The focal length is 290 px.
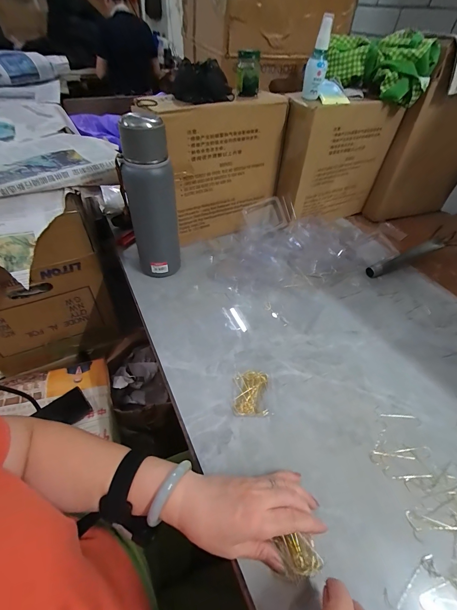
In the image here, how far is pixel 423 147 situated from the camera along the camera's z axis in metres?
0.712

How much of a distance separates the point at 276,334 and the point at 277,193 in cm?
37.8

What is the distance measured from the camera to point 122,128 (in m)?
0.401

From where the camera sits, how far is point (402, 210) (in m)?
0.843

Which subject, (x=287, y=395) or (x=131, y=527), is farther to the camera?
(x=287, y=395)

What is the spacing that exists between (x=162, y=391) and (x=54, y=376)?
0.921 feet

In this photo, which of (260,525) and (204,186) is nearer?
(260,525)

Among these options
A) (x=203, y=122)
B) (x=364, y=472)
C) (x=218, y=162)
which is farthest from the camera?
(x=218, y=162)

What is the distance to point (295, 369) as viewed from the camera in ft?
1.495

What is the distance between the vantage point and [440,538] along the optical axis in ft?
1.028

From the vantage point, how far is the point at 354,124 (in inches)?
24.06

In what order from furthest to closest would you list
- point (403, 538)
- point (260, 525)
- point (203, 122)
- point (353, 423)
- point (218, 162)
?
point (218, 162)
point (203, 122)
point (353, 423)
point (403, 538)
point (260, 525)

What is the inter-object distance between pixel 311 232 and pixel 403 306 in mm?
254

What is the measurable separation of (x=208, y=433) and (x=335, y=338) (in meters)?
0.272

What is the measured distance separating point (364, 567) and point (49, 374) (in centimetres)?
74.2

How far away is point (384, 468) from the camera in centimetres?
36.2

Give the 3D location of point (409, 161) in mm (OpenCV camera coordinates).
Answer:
(460, -364, 723)

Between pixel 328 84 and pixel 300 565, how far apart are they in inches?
30.40

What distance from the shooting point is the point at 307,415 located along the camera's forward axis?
0.405 meters

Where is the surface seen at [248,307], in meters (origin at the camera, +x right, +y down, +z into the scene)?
(0.037, 0.006, 0.547)

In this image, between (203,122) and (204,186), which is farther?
(204,186)

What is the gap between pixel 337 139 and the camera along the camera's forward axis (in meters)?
0.609

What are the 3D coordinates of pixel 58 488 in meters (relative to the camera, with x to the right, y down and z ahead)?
(-0.176, 0.190, 0.295)
